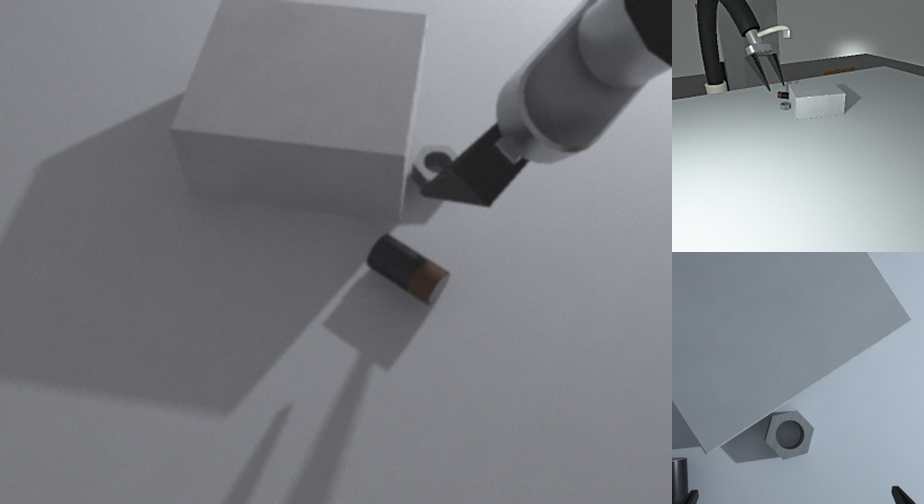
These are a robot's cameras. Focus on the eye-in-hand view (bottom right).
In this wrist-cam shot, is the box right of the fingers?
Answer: no
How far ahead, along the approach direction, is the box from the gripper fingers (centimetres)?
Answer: About 3.6 centimeters, forward only.
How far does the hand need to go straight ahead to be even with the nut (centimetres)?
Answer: Around 5.8 centimeters forward.
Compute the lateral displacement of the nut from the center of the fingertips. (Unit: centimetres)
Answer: 0.6 centimeters right or so.
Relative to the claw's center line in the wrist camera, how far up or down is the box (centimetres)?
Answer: 8.0 centimeters up.
